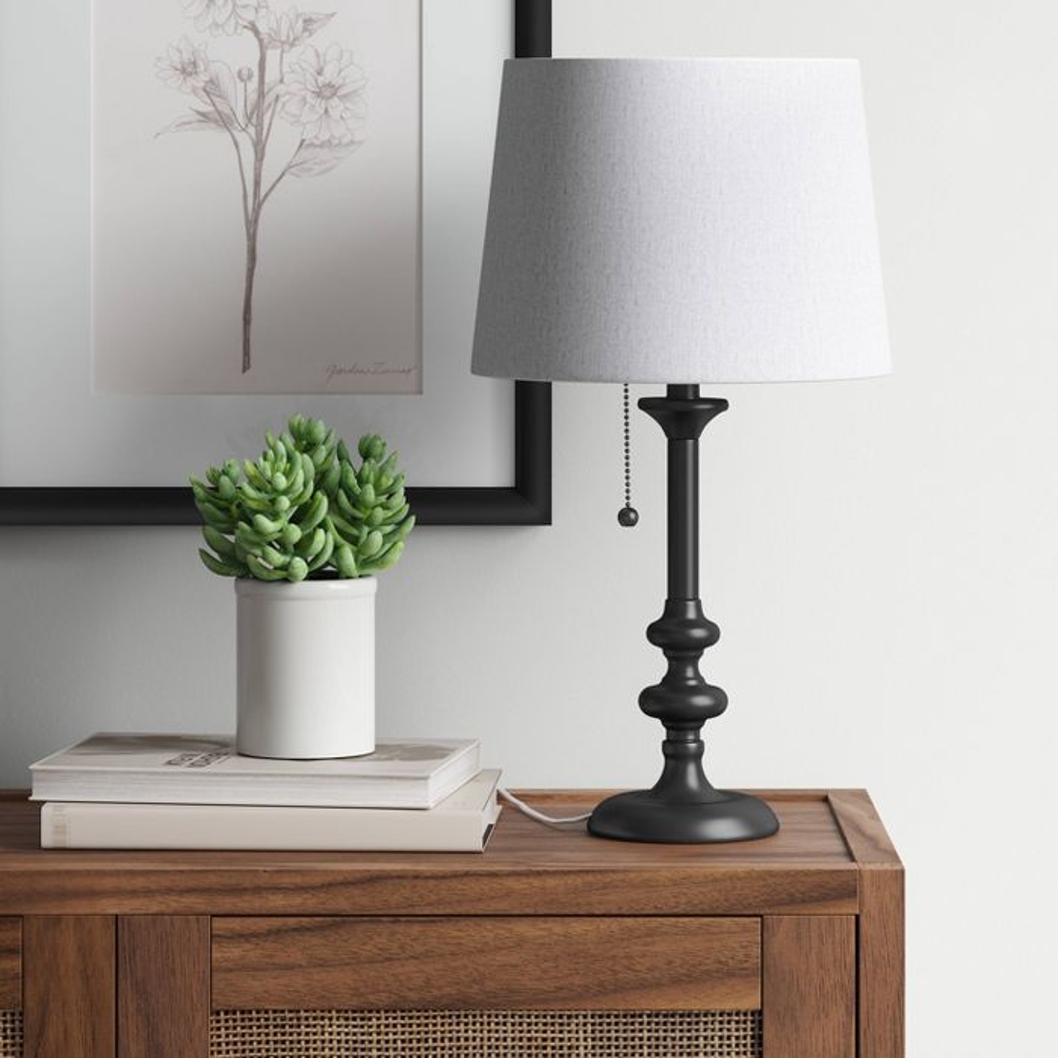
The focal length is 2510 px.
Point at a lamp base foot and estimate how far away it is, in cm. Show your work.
Position in the image: (682, 818)
Opposite edges: (590, 818), (777, 819)
Apparent span = √((777 - 590)² + (819 - 818)²) = 187 px
True span ≈ 12.8 cm
Distance from the camera = focal length · true span / apparent span = 2510 · 12.8 / 187 = 171.8 cm
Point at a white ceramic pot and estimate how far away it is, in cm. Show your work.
Position in the image: (306, 668)
Opposite edges: (306, 581), (306, 759)
Apparent span = 759 - 581 = 178 px
True span ≈ 12.3 cm
Distance from the camera = focal length · true span / apparent span = 2510 · 12.3 / 178 = 173.4 cm
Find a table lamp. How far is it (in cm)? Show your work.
Position in the image: (679, 301)
Opposite edges: (679, 59), (685, 839)
Apparent span = √((685 - 679)² + (839 - 59)²) = 780 px
True span ≈ 50.7 cm
Distance from the camera = focal length · true span / apparent span = 2510 · 50.7 / 780 = 163.2 cm
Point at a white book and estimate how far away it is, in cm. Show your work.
Position in the image: (277, 825)
Opposite edges: (41, 830), (494, 821)
Apparent span = √((494 - 41)² + (830 - 821)²) = 453 px
True span ≈ 30.3 cm
Distance from the camera = focal length · true span / apparent span = 2510 · 30.3 / 453 = 167.9 cm
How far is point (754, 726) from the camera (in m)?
1.957
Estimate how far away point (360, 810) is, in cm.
167.7
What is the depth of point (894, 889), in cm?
162.5
